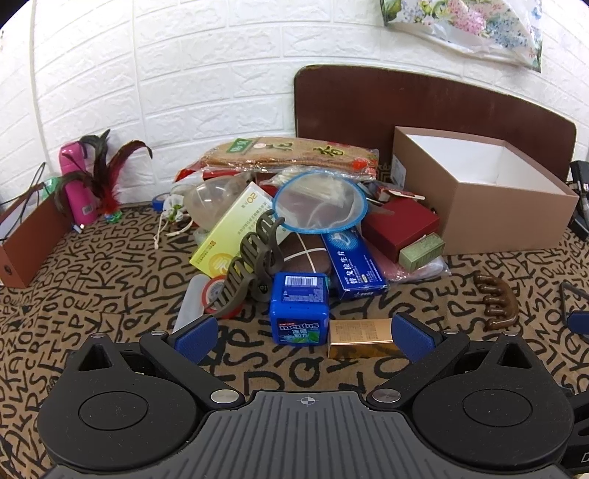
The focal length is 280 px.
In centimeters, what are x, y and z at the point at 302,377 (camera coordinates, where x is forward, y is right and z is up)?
(24.0, -0.2, -11.8)

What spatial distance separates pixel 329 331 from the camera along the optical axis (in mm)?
256

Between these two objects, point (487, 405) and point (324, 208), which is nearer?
point (487, 405)

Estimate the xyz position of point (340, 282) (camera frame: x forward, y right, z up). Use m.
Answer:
(0.299, 0.039, -0.034)

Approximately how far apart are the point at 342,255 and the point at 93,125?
0.619 metres

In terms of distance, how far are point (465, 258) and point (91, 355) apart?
43.1 centimetres

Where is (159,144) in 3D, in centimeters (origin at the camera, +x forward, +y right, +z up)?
(50.0, -31.1, 22.8)

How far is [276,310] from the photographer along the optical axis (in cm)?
24.3

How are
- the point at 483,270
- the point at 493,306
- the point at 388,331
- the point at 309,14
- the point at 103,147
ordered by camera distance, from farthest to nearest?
the point at 103,147 → the point at 309,14 → the point at 483,270 → the point at 493,306 → the point at 388,331

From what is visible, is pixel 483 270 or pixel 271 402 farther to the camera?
pixel 483 270

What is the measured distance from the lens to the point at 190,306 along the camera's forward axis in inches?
11.82

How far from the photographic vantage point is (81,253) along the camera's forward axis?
40.6 cm

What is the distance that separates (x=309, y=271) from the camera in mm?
291

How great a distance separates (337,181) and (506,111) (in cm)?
55.2

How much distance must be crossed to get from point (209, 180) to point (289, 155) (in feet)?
0.331

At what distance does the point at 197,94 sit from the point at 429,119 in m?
0.480

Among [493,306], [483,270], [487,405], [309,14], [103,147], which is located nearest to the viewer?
[487,405]

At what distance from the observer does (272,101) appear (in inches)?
18.85

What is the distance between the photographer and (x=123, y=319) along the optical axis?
28.5 centimetres

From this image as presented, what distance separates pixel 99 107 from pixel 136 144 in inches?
7.16

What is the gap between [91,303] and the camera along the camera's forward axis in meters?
0.311

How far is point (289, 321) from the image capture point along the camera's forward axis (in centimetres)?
24.5
